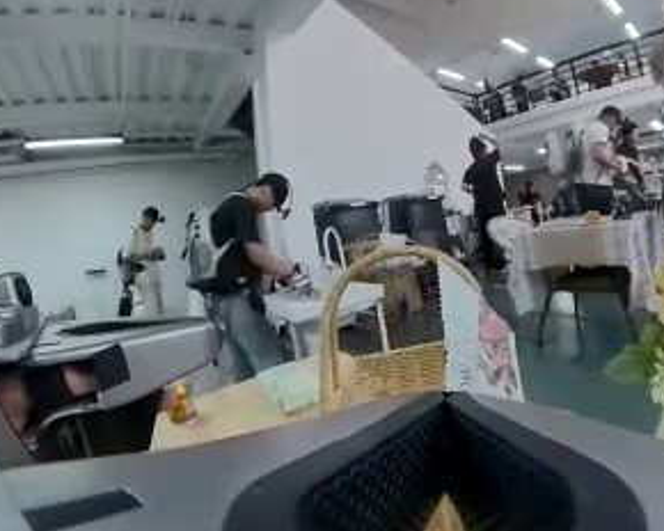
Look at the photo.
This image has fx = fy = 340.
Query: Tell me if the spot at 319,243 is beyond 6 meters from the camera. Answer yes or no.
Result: No
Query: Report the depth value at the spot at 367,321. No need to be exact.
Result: 1.8 meters, roughly.
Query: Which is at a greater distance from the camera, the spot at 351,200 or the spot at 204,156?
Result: That's the spot at 204,156.
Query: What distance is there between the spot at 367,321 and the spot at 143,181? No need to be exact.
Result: Straight line: 3.9 meters.
